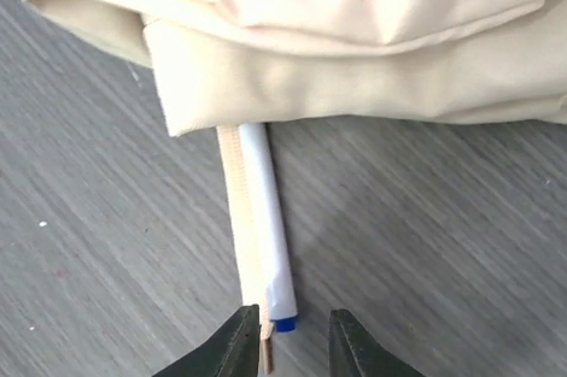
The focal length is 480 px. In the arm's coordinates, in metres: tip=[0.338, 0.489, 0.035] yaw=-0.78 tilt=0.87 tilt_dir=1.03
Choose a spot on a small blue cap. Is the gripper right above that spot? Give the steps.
Small blue cap: pixel (284, 325)
Spot straight below the gripper: (306, 309)
Gap right in the picture ~ -0.006 m
Gap up in the picture ~ -0.006 m
Picture right, in the arm's axes = (cos(yaw), sin(yaw)) = (cos(-0.78), sin(-0.78)) = (0.711, -0.703)
Picture up, in the arm's axes = (-sin(yaw), cos(yaw)) = (0.703, 0.711)
Move = gap right * picture right + gap up * picture up = -0.006 * (0.711, -0.703) + (-0.006) * (0.703, 0.711) = (-0.008, 0.000) m
New position = tip + move = (0.338, 0.489) + (-0.008, 0.000) = (0.330, 0.489) m
Distance to move = sqrt((-0.008)**2 + 0.000**2) = 0.008 m
Lined up (within 0.02 m)? 0.008 < 0.02, so yes
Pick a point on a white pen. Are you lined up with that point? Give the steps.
White pen: pixel (262, 184)
Spot straight below the gripper: (306, 309)
Gap right in the picture ~ -0.012 m
Gap up in the picture ~ 0.042 m
Picture right, in the arm's axes = (cos(yaw), sin(yaw)) = (cos(-0.78), sin(-0.78)) = (0.711, -0.703)
Picture up, in the arm's axes = (-sin(yaw), cos(yaw)) = (0.703, 0.711)
Move = gap right * picture right + gap up * picture up = -0.012 * (0.711, -0.703) + 0.042 * (0.703, 0.711) = (0.021, 0.038) m
New position = tip + move = (0.338, 0.489) + (0.021, 0.038) = (0.359, 0.527) m
Distance to move = sqrt(0.021**2 + 0.038**2) = 0.043 m
Lined up (within 0.02 m)? 0.043 >= 0.02, so no
